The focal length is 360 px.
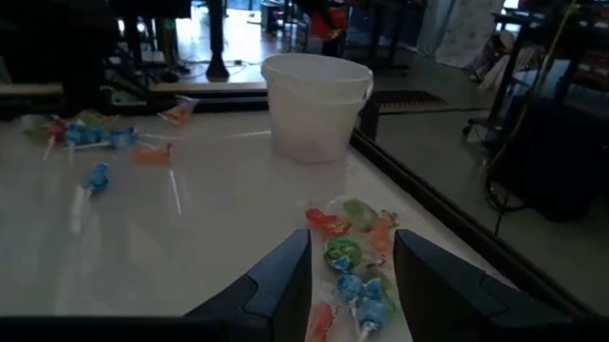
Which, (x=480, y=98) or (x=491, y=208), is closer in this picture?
(x=491, y=208)

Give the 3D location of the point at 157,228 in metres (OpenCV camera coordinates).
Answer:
(-0.136, 0.054, 0.336)

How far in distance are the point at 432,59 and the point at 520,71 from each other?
2278 millimetres

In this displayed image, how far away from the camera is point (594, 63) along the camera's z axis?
7.612 feet

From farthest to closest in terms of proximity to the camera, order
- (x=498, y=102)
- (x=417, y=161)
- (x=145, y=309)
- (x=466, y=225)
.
(x=498, y=102) > (x=417, y=161) > (x=466, y=225) > (x=145, y=309)

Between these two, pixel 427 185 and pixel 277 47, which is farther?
pixel 277 47

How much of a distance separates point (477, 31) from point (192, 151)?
5.089 m

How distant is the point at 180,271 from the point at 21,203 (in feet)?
0.614

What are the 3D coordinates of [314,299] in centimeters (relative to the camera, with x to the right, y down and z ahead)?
(0.8, 10.1, 27.5)

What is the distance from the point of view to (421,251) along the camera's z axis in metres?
0.085

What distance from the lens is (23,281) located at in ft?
0.886

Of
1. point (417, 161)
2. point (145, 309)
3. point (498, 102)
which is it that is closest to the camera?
point (145, 309)

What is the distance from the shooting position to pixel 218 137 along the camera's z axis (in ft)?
1.729

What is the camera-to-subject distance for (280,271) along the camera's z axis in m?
0.075

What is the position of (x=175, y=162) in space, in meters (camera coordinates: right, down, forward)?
(-0.159, -0.010, 0.448)

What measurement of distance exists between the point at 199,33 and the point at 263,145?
12.534 ft

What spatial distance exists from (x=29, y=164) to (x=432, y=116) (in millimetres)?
3299

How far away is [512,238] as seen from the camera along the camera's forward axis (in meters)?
1.738

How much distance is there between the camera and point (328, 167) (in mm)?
479

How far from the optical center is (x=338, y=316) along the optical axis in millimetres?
262

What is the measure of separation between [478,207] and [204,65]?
2.772 m

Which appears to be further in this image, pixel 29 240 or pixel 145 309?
pixel 29 240

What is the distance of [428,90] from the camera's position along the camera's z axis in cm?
393.5
